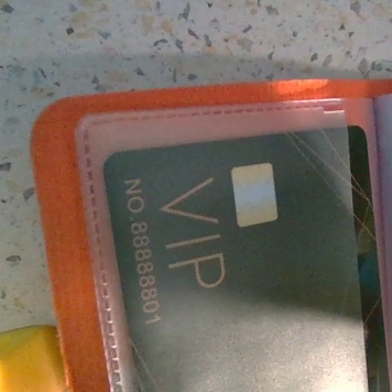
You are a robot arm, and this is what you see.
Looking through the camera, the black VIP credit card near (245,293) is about 0.08 m away.
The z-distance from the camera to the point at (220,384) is 0.08 m.
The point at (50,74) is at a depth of 0.09 m.
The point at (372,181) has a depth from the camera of 0.09 m.
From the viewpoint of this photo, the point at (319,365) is 0.09 m away.
